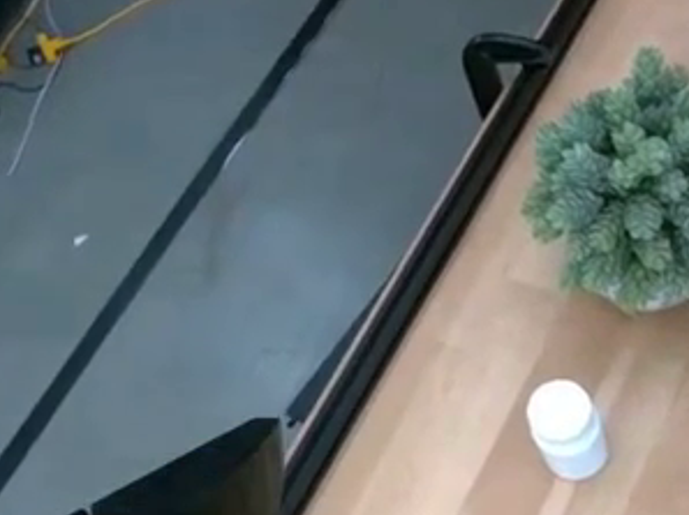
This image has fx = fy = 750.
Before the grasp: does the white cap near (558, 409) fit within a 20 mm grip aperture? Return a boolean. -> false
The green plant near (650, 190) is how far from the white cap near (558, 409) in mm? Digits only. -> 131
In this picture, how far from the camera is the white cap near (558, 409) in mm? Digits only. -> 415
